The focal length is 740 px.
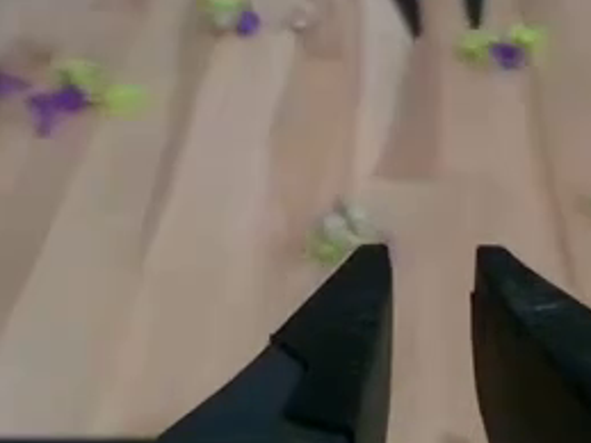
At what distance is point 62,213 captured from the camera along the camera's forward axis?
356mm

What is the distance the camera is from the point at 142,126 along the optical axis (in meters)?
0.39

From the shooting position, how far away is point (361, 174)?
36.5 centimetres

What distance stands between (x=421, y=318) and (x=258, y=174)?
0.363ft

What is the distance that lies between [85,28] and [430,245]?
255 mm

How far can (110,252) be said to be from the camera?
0.34 m

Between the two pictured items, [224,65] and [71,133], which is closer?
[71,133]

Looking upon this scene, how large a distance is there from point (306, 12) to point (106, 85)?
0.13 meters

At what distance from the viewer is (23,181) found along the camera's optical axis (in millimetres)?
371

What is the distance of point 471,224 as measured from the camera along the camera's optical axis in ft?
1.12

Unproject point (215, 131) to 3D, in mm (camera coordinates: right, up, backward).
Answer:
(-40, 47, -389)

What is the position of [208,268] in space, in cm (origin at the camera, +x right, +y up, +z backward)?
(-3.7, -2.0, -33.3)

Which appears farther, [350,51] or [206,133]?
[350,51]

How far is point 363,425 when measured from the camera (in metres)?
0.07

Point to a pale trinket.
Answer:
(345,229)

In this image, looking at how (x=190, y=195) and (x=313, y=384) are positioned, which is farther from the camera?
(x=190, y=195)

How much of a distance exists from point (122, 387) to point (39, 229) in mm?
94

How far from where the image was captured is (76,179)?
1.215ft
